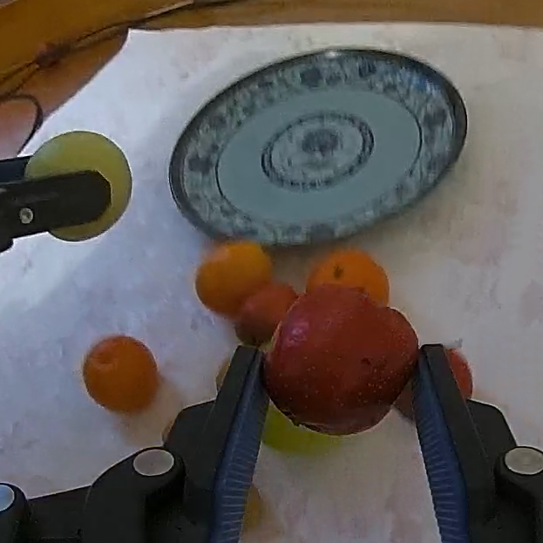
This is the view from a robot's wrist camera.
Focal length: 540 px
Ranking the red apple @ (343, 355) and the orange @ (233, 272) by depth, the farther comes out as the orange.
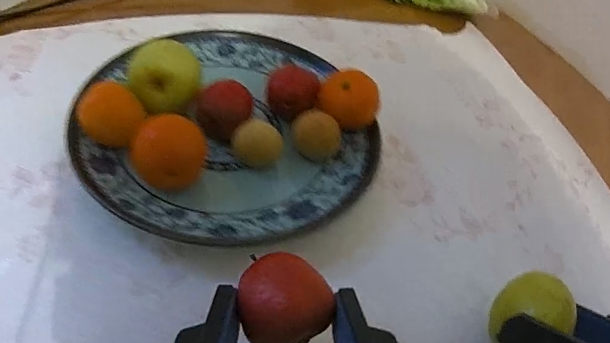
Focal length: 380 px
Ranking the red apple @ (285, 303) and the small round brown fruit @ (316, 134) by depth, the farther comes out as the small round brown fruit.
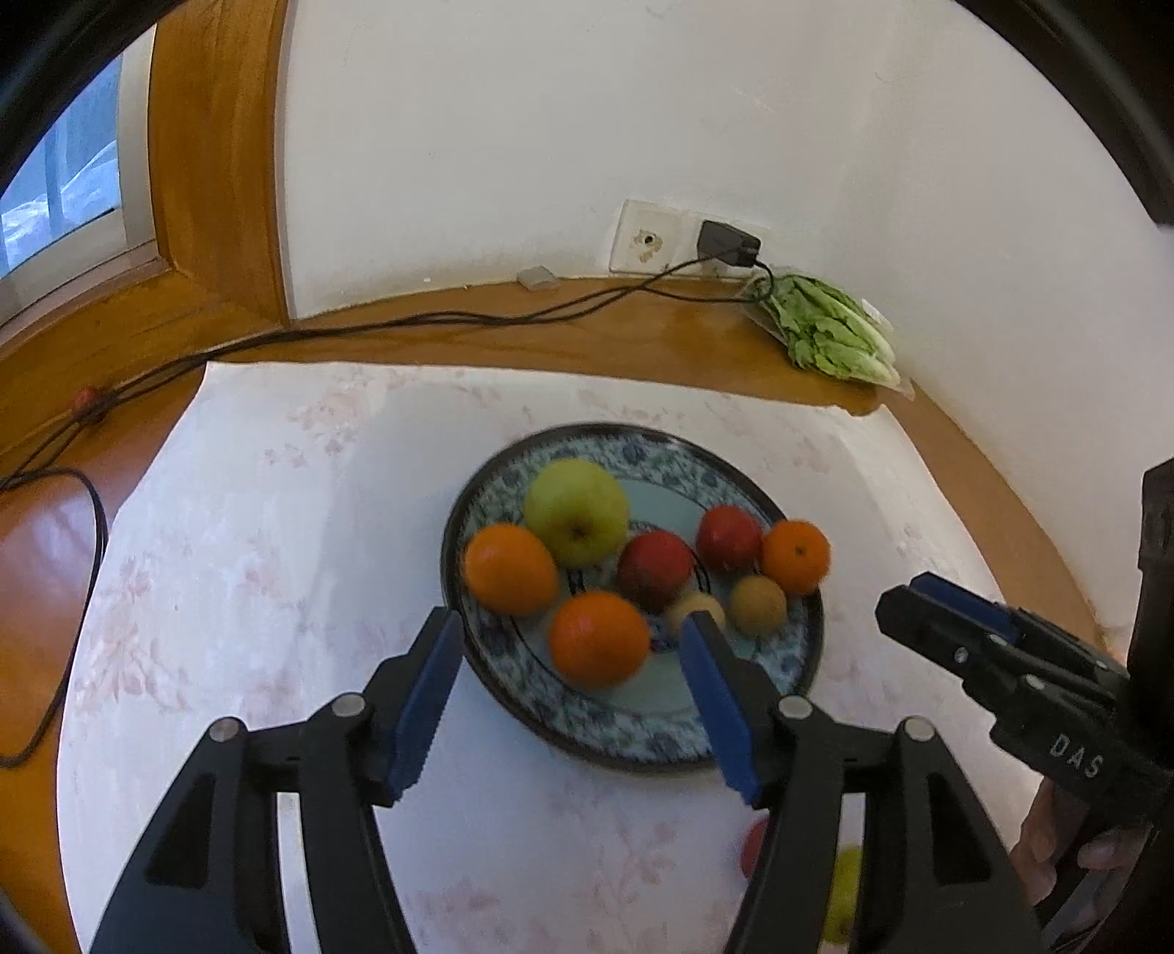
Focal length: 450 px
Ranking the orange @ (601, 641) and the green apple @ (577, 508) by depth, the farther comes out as the green apple.
